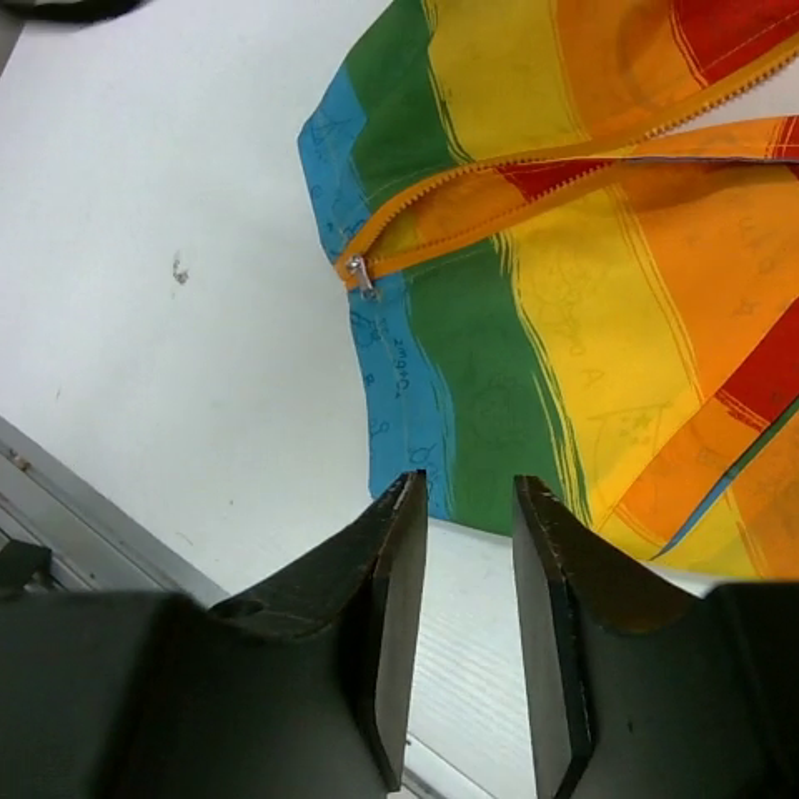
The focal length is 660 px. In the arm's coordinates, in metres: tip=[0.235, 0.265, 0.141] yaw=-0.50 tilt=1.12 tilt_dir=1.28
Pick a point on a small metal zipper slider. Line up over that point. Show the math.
Small metal zipper slider: at (357, 267)
Spot straight below the gripper: (590, 511)
Offset right in the image ≈ -0.115 m
Offset up in the image ≈ 0.124 m
Image right, in the arm's axes = (cos(yaw), sin(yaw)) = (cos(-0.50), sin(-0.50)) = (0.878, -0.479)
Image up, in the arm's axes = (-sin(yaw), cos(yaw)) = (0.479, 0.878)
Move = offset right · image right + offset up · image up = -0.115 · (0.878, -0.479) + 0.124 · (0.479, 0.878) = (-0.042, 0.164) m
New position = tip + move = (0.235, 0.265) + (-0.042, 0.164) = (0.193, 0.429) m
Length of the move = √((-0.042)² + 0.164²) = 0.169 m
Lined up to begin with (within 0.02 m)? 0.169 ≥ 0.02, so no
